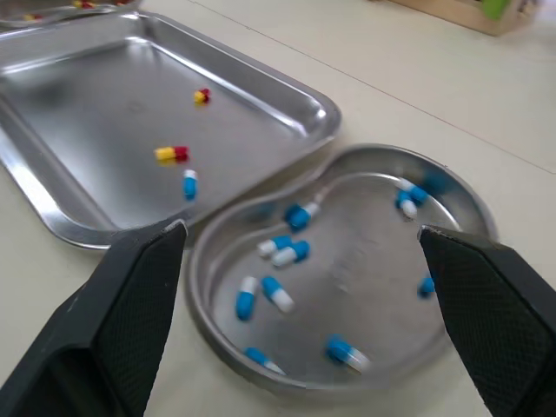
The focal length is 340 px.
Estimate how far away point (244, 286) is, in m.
0.170
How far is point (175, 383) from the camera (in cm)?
14.1
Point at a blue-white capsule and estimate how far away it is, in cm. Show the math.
Pixel: (249, 284)
Endpoints: (241, 319), (250, 276)
Size in pixels = √((250 - 241)² + (319 - 276)²) = 44 px
Real size ≈ 2.2 cm
Distance = focal length · real size / size in pixels = 340 · 2.2 / 44 = 17.0 cm
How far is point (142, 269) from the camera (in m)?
0.070
